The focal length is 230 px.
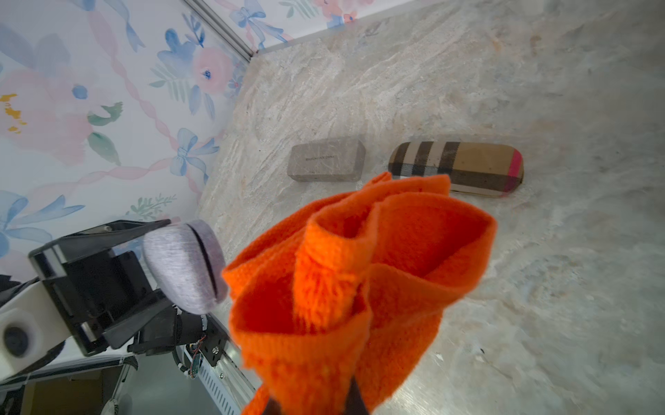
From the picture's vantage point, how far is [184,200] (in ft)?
2.528

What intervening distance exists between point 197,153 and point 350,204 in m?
0.824

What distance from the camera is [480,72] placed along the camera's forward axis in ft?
1.152

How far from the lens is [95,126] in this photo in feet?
1.907

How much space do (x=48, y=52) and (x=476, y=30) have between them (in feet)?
2.800

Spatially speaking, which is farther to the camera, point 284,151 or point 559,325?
point 284,151

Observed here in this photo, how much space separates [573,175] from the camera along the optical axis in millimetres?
266

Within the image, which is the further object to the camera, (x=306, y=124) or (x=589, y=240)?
(x=306, y=124)

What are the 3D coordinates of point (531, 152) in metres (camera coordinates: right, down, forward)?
(0.270, -0.065, 0.292)

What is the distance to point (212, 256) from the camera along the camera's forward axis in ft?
0.662

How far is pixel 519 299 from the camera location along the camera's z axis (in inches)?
10.46

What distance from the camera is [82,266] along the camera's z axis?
0.211m

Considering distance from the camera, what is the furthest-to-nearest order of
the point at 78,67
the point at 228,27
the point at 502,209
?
the point at 228,27
the point at 78,67
the point at 502,209

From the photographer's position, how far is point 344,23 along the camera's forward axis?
56.1 cm

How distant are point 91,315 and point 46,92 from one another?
0.602m

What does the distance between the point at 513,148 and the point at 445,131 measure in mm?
100

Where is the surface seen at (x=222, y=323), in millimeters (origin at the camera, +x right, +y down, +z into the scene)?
(-224, 254, 545)

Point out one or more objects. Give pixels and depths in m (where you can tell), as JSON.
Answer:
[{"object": "plaid eyeglass case", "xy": [468, 165], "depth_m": 0.298}, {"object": "grey-brown box case", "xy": [325, 159], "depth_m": 0.440}, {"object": "bunched orange cloth", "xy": [360, 280]}]
